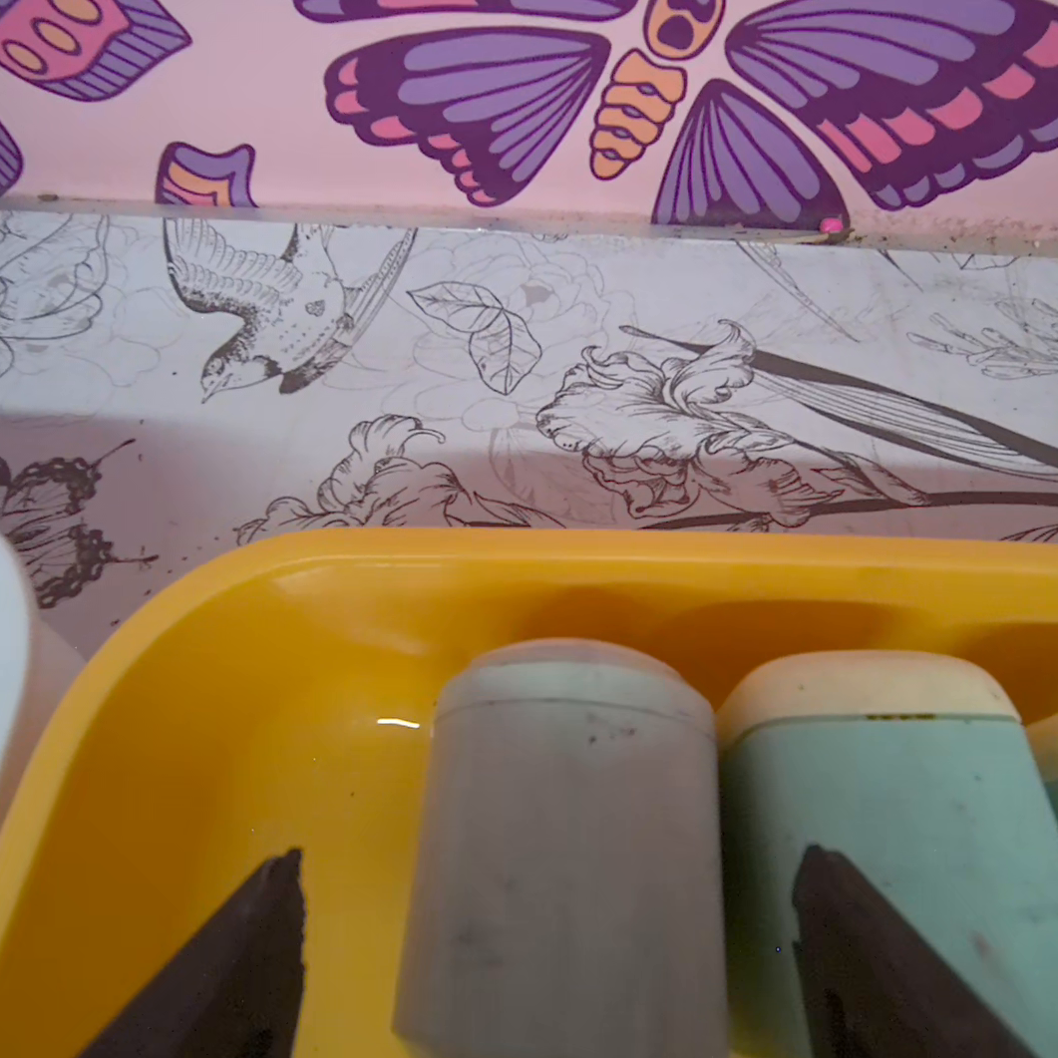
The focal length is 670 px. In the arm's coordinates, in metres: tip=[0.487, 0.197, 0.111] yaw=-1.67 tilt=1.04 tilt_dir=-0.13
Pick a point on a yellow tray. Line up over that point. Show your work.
Yellow tray: at (224, 746)
Going straight down, the gripper lands at: (554, 900)
Offset right in the image: about -0.079 m
Offset up in the image: about 0.036 m
Image right, in the arm's axes = (cos(yaw), sin(yaw)) = (cos(-1.67), sin(-1.67)) = (-0.099, -0.995)
Image up, in the arm's axes = (-sin(yaw), cos(yaw)) = (0.995, -0.099)
Move = offset right * image right + offset up * image up = -0.079 * (-0.099, -0.995) + 0.036 * (0.995, -0.099) = (0.044, 0.075) m
Target = tip + move = (0.487, 0.197) + (0.044, 0.075) = (0.531, 0.272) m
Length of the move = sqrt(0.044^2 + 0.075^2) = 0.087 m
Lined up already (within 0.02 m)? 0.087 >= 0.02, so no
